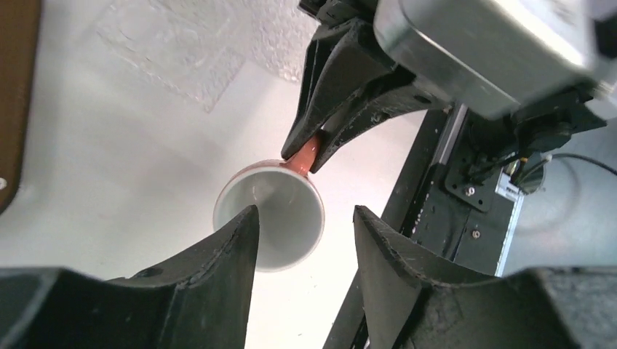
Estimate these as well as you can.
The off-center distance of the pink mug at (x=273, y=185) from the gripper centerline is 0.9 in left.
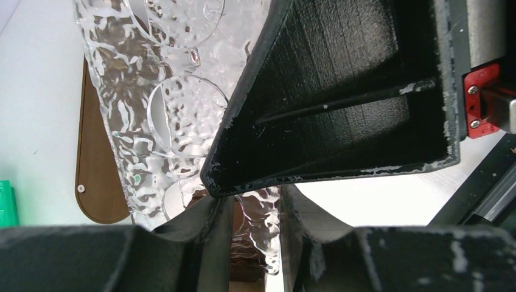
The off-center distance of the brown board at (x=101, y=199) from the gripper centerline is 8.9 in left.
